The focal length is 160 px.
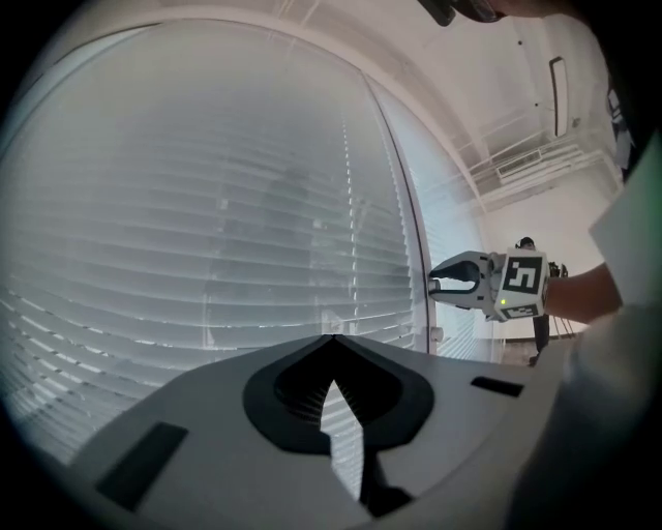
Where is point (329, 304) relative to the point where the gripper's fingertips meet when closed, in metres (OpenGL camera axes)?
(-0.011, 0.003, -0.076)

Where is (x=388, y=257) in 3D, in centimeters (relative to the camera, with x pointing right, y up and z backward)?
(9.8, 1.1, -26.1)

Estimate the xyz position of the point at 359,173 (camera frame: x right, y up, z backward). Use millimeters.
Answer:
(52, 171, -269)

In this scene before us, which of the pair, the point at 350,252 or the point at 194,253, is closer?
the point at 194,253

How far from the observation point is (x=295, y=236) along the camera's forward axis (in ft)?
0.588

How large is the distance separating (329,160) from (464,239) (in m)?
0.713

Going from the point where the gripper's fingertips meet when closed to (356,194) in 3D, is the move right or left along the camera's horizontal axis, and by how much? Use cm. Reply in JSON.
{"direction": "right", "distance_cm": 3.4}

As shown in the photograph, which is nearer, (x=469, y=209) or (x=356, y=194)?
(x=356, y=194)

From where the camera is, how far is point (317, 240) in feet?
0.637

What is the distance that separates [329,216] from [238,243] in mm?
122

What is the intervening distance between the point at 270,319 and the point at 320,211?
14.7 cm

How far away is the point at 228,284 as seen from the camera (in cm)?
13.2

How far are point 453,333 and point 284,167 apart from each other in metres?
0.567

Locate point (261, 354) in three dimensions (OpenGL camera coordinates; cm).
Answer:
(-3.8, -4.9, -7.3)

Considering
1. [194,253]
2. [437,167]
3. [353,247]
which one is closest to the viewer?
[194,253]

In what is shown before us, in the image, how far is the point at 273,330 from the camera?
14.6cm

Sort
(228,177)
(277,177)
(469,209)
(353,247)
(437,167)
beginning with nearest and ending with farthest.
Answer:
(228,177) → (277,177) → (353,247) → (437,167) → (469,209)

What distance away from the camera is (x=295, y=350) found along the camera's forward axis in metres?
0.080

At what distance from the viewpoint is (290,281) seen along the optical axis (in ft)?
0.544

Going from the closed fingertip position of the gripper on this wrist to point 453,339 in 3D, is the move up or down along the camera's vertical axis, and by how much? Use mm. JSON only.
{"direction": "down", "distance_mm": 168}

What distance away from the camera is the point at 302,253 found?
0.592 ft

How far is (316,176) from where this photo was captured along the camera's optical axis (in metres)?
0.213

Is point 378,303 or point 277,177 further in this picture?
point 378,303

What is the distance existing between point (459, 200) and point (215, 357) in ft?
3.637

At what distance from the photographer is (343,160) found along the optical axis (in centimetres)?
25.4

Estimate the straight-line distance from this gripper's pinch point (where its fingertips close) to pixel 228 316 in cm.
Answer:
10.6

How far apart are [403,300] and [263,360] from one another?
9.98 inches
